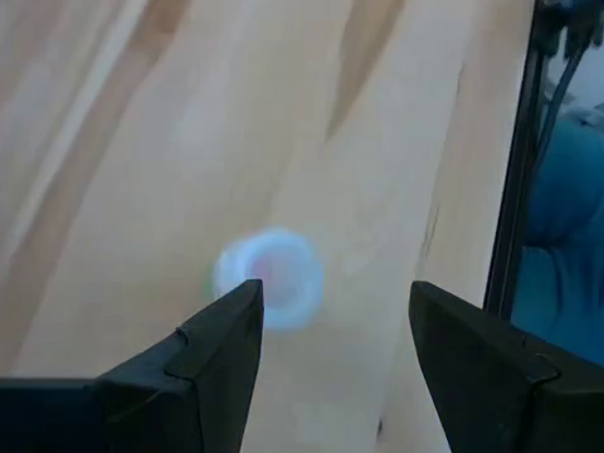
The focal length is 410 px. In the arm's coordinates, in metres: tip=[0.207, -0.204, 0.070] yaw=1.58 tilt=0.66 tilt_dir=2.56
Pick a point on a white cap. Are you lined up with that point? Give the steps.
White cap: pixel (272, 257)
Going straight down, the gripper lands at: (256, 304)
Offset right in the picture ≈ 0.007 m
Offset up in the picture ≈ 0.021 m
Picture right, in the arm's axes = (cos(yaw), sin(yaw)) = (cos(1.58), sin(1.58)) = (-0.009, 1.000)
Picture up, in the arm's axes = (-sin(yaw), cos(yaw)) = (-1.000, -0.009)
Move = offset right · picture right + offset up · picture up = 0.007 · (-0.009, 1.000) + 0.021 · (-1.000, -0.009) = (-0.021, 0.007) m
Goal = tip + move = (0.207, -0.204) + (-0.021, 0.007) = (0.186, -0.197) m
Length of the move = √((-0.021)² + 0.007²) = 0.022 m
Lined up (within 0.02 m)? 0.022 ≥ 0.02, so no
